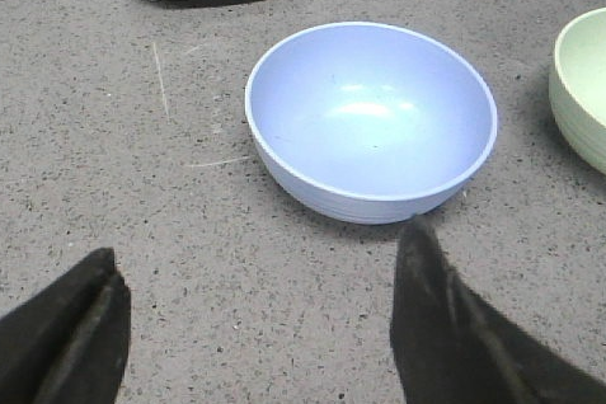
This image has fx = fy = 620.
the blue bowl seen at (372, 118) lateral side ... right
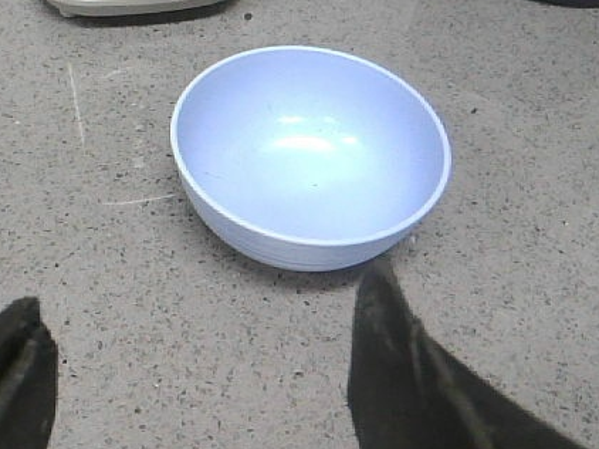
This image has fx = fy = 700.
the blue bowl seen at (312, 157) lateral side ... right
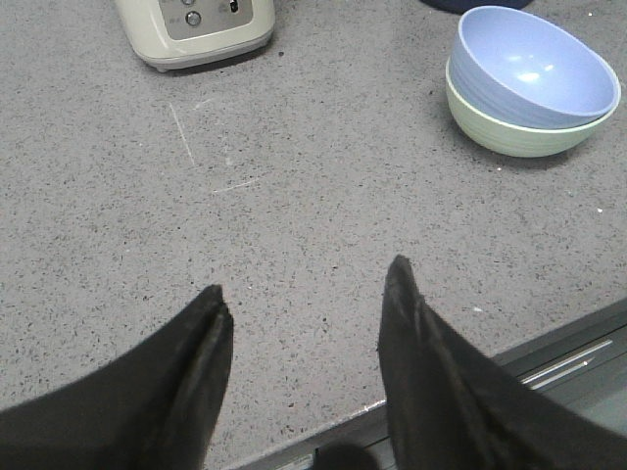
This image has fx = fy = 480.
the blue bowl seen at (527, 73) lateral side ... right
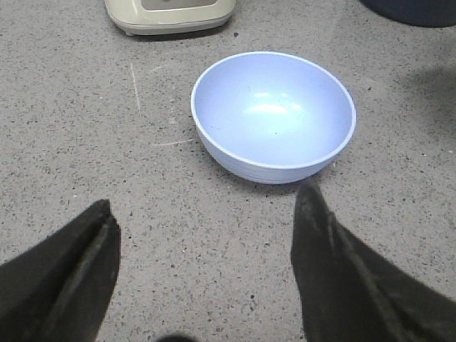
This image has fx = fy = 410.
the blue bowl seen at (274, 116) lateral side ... right
